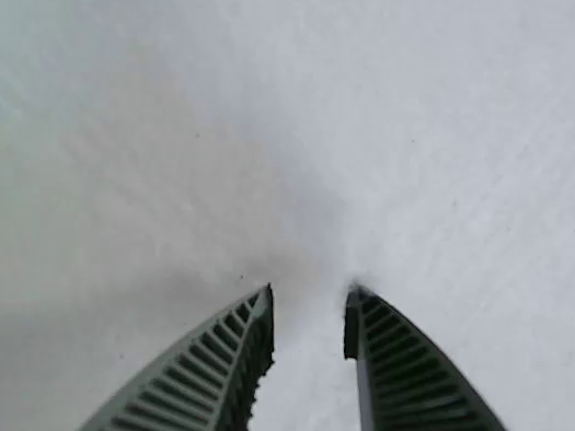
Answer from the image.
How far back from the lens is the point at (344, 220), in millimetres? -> 141 mm
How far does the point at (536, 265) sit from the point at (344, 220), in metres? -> 0.06 m
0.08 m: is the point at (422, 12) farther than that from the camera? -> Yep
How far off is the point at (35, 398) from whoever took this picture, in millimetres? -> 139 mm
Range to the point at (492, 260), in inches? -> 6 in
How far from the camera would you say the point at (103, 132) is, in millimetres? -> 142 mm
